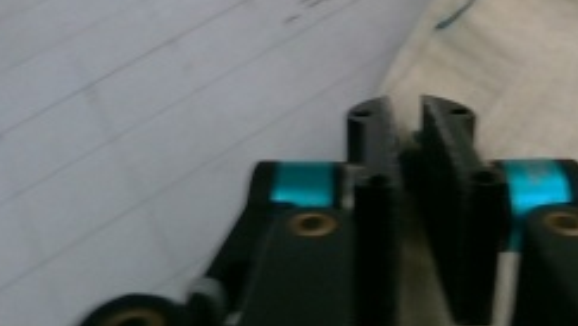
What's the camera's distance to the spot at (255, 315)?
2.1 inches.
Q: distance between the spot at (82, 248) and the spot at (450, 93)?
3.4 inches.
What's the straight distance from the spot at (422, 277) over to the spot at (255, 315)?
1.6 inches.
